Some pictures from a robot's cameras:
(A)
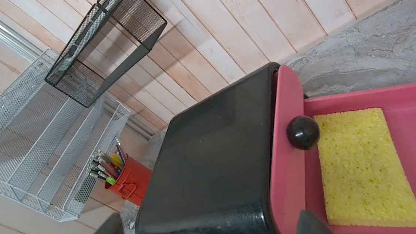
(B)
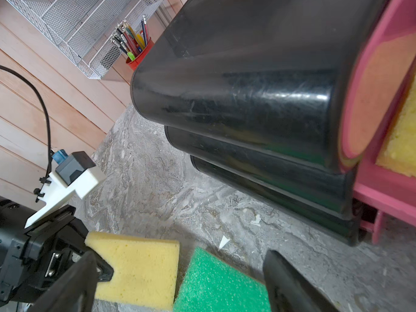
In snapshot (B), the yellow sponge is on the left.
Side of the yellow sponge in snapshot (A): right.
